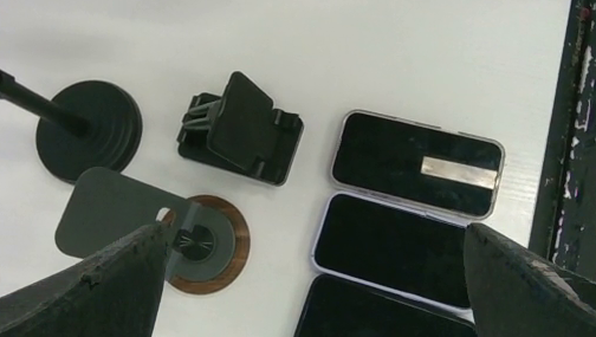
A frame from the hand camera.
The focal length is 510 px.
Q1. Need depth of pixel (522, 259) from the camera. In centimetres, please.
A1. 10.7 cm

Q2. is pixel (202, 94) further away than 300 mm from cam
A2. Yes

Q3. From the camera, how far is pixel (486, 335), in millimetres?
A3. 125 mm

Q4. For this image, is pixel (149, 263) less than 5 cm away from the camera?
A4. No

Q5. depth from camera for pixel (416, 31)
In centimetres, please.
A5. 50.2 cm

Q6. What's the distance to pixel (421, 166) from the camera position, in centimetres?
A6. 46.2 cm

